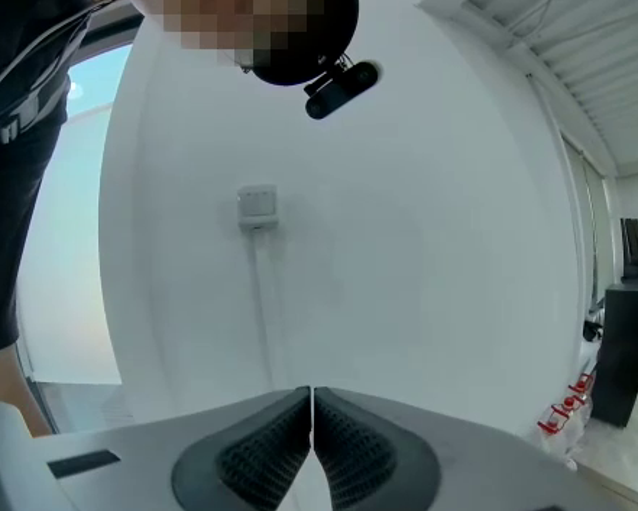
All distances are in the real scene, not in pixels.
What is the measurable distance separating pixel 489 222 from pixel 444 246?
0.260 m

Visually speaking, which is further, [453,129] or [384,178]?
[453,129]

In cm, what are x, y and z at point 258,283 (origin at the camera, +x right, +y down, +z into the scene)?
(-13.0, 5.8, 45.1)

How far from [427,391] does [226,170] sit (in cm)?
80.8

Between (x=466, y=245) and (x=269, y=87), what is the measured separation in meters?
0.714

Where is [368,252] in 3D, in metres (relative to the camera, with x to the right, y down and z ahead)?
(0.118, -0.008, 0.519)

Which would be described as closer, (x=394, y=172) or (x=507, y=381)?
(x=394, y=172)

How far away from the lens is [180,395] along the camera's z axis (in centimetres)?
38.7

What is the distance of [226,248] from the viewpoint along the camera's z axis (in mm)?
441

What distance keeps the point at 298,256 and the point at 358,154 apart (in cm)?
30.4

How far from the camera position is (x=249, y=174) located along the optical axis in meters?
0.464

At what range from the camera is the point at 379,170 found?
54.6cm

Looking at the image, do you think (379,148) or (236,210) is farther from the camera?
(379,148)

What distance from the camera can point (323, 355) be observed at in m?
0.475

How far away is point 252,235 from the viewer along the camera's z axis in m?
0.456

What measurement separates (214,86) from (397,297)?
0.713 m

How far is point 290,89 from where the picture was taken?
19.81 inches

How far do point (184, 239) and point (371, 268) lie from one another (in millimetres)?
428

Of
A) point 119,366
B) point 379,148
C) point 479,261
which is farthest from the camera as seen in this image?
point 479,261

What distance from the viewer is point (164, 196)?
1.366ft

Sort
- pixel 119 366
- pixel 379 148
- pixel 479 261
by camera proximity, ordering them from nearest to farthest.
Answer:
pixel 119 366 < pixel 379 148 < pixel 479 261

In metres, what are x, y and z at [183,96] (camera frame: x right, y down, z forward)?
(-0.333, -0.407, 0.435)

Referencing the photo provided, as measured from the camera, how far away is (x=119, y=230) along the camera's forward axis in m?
0.384
